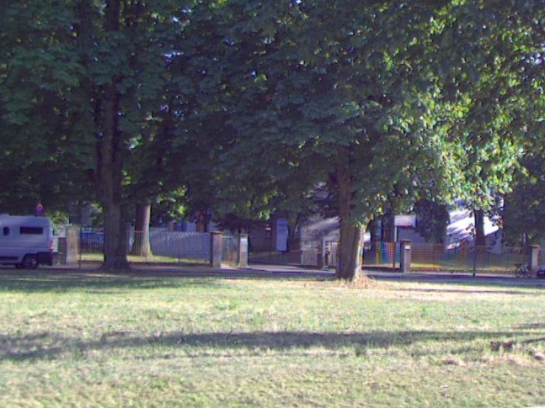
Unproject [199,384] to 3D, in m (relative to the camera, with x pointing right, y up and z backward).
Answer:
(-0.62, -1.51, -7.19)

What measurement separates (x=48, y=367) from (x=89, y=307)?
614 centimetres

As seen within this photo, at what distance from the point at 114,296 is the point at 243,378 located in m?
9.20

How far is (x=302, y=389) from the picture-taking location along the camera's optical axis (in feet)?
23.7

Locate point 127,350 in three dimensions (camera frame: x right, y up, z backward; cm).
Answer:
(-154, -153, -902)

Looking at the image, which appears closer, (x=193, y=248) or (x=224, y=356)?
(x=224, y=356)

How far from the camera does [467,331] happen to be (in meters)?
11.9

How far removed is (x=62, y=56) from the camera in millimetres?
24668

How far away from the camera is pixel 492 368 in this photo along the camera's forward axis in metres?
8.51

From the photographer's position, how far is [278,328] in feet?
38.5

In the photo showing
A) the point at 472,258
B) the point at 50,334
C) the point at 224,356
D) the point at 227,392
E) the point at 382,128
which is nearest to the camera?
the point at 227,392

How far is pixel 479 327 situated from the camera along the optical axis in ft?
41.1

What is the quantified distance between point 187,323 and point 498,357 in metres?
4.69

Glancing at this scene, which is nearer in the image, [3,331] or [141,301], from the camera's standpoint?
[3,331]

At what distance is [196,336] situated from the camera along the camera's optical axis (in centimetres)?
1070

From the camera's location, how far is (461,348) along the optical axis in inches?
381

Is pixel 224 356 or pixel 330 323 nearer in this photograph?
pixel 224 356

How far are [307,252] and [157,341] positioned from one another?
53.1 meters

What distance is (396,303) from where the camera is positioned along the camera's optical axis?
17209mm

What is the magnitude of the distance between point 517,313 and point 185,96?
16600 millimetres

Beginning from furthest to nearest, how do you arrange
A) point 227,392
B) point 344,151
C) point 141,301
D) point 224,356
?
point 344,151
point 141,301
point 224,356
point 227,392

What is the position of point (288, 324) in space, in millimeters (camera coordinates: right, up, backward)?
(255, -1719, -12260)

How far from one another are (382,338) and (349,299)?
7683mm
